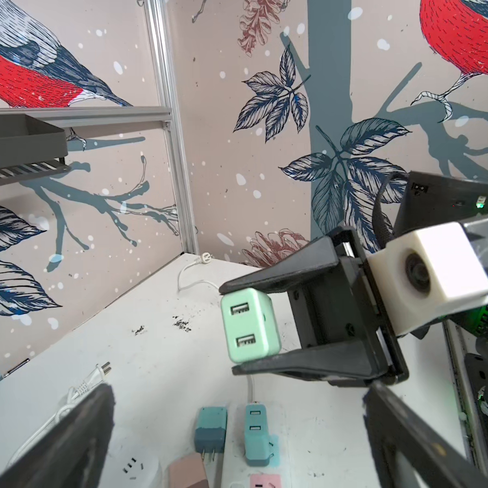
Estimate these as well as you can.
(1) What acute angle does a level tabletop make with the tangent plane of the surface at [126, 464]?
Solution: Approximately 2 degrees.
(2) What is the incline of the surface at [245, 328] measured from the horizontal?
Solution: Approximately 53 degrees.
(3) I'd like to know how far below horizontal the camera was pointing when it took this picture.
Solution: Approximately 24 degrees.
